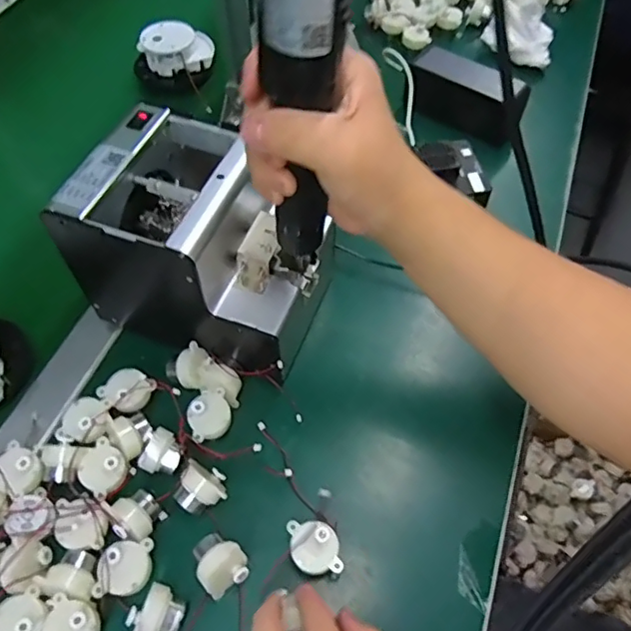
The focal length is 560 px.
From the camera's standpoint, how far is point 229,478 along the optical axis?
0.415 meters

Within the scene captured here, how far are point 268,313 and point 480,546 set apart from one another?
0.228 metres

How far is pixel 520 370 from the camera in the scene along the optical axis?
37.7 cm

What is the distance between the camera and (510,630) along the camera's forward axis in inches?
19.20

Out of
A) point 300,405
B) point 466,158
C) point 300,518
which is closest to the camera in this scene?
point 300,518

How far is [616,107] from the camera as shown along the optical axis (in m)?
1.270

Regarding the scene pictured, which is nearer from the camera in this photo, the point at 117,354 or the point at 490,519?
the point at 490,519

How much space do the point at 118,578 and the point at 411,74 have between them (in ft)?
1.812

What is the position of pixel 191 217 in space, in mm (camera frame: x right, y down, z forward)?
(-84, -67, 377)

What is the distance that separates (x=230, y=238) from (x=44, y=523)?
0.241 meters

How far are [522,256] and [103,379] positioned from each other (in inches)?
12.72

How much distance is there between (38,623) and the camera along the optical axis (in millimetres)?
348

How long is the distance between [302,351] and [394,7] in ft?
1.649

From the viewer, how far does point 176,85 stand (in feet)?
2.172

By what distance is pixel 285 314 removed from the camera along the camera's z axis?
411mm

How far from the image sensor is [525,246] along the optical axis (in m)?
0.351

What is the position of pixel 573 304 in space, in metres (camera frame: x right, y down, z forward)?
(0.160, -0.007, 0.345)

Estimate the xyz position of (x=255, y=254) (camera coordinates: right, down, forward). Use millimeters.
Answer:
(-45, -45, 410)

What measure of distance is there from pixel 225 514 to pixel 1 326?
9.95 inches

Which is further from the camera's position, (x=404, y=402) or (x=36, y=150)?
(x=36, y=150)

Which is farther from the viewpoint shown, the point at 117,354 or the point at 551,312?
the point at 117,354

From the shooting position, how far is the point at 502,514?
0.412 metres

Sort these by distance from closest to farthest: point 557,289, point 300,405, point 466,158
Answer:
point 557,289 < point 300,405 < point 466,158
